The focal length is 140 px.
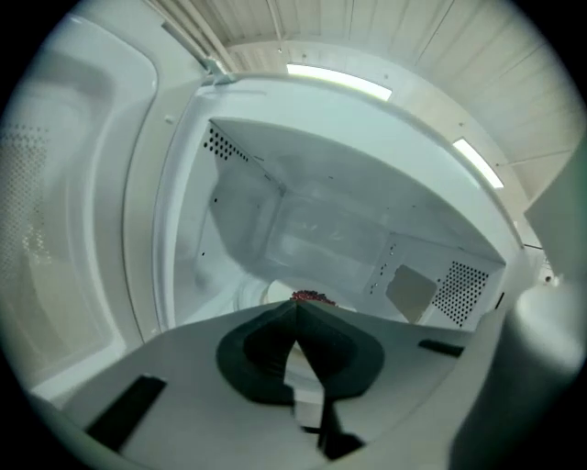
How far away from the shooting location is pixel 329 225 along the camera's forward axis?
302mm

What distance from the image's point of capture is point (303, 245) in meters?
0.311

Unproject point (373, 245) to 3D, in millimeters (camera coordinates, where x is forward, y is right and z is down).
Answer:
(311, 195, 33)

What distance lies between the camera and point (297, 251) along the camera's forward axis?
312 mm

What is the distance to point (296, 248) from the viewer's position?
311 mm

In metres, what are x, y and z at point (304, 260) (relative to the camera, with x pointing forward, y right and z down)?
(0.315, 0.023, 0.065)

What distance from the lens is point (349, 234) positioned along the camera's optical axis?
30.6 centimetres

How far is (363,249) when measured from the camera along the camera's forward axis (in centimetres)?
31.3

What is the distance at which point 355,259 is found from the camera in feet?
1.044

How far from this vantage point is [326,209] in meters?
0.295

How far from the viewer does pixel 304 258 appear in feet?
1.031

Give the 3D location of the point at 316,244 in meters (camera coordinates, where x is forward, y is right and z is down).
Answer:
(0.310, 0.051, 0.029)
